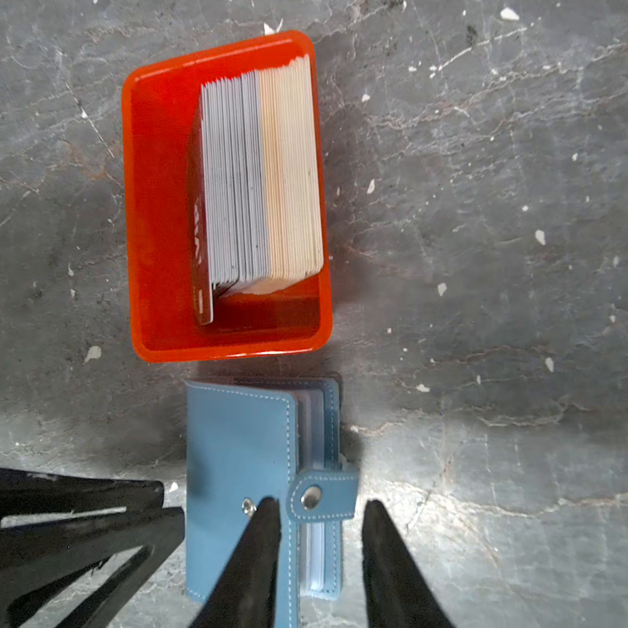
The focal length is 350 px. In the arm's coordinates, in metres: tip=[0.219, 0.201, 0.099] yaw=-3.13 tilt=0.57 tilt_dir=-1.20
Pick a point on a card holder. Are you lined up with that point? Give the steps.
Card holder: at (239, 446)
Where the gripper would land: (356, 429)
Offset right in the picture ≈ -0.053 m
Offset up in the picture ≈ -0.003 m
Picture right, in the arm's axes = (cos(yaw), sin(yaw)) = (cos(-3.13), sin(-3.13)) = (-1.000, -0.012)
Picture up, in the arm's axes = (-sin(yaw), cos(yaw)) = (0.012, -1.000)
Move = offset right × picture right + offset up × picture up = -0.053 × (-1.000, -0.012) + (-0.003) × (0.012, -1.000) = (0.053, 0.004) m
New position = tip + move = (0.219, 0.201) + (0.053, 0.004) = (0.272, 0.205) m
Length of the move = √(0.053² + 0.004²) = 0.053 m
Lined up (within 0.02 m)? 0.053 ≥ 0.02, so no
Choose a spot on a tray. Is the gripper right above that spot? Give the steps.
Tray: at (156, 217)
Where the gripper would land: (356, 429)
Offset right in the picture ≈ -0.099 m
Offset up in the picture ≈ 0.102 m
Picture right, in the arm's axes = (cos(yaw), sin(yaw)) = (cos(-3.13), sin(-3.13)) = (-1.000, -0.012)
Picture up, in the arm's axes = (-sin(yaw), cos(yaw)) = (0.012, -1.000)
Move = offset right × picture right + offset up × picture up = -0.099 × (-1.000, -0.012) + 0.102 × (0.012, -1.000) = (0.100, -0.101) m
New position = tip + move = (0.219, 0.201) + (0.100, -0.101) = (0.319, 0.100) m
Length of the move = √(0.100² + (-0.101)²) = 0.142 m
Lined up (within 0.02 m)? 0.142 ≥ 0.02, so no
